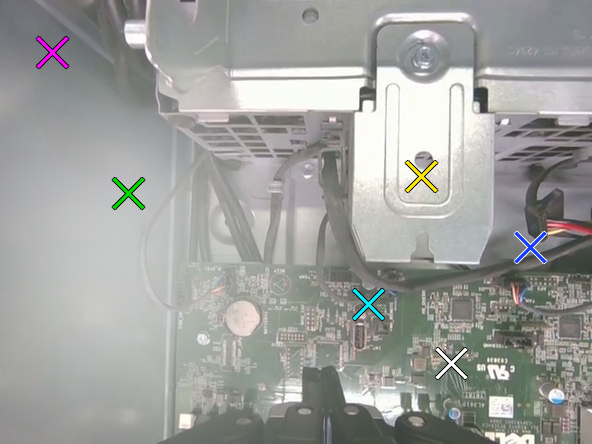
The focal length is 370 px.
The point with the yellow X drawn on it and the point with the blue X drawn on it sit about 0.132 m from each other.
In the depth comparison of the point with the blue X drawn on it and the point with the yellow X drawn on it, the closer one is the point with the yellow X drawn on it.
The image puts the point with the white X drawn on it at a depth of 0.202 m.
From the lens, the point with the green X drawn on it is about 0.164 m away.
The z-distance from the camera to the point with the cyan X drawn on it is 0.207 m.
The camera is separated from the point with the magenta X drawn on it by 0.117 m.
